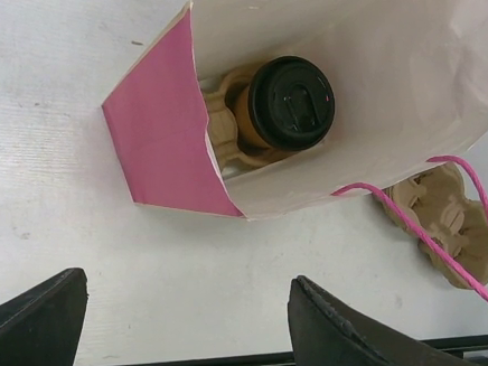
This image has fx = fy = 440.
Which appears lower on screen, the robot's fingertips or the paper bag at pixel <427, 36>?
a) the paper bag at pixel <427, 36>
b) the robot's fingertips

b

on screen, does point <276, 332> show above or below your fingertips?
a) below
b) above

a

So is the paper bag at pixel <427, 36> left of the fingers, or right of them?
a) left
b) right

b

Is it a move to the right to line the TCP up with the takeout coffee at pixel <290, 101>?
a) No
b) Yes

b

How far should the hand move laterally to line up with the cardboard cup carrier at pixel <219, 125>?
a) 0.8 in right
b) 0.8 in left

a

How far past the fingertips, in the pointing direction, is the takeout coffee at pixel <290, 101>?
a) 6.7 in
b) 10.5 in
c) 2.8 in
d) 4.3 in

b

